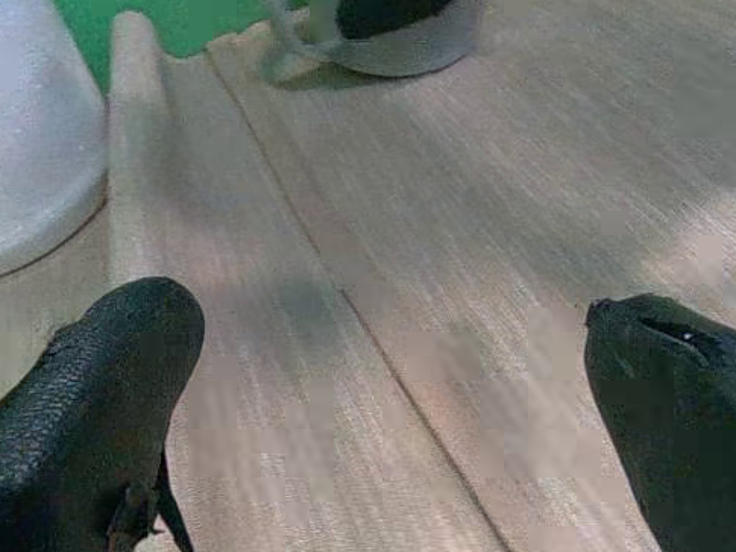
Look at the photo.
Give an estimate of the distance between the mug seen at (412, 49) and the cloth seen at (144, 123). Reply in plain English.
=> It's about 116 millimeters.
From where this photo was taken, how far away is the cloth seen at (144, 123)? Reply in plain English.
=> Somewhere near 249 millimeters.
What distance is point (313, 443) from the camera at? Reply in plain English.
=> Approximately 177 millimeters.
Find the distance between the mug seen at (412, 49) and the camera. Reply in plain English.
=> The camera is 260 millimeters from the mug seen at (412, 49).
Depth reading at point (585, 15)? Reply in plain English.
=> The camera is 299 millimeters from point (585, 15).
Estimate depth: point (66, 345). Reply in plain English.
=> I'd estimate 74 millimeters.
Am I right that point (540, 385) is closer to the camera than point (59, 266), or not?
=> yes
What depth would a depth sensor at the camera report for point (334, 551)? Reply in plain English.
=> It's roughly 158 millimeters from the lens.
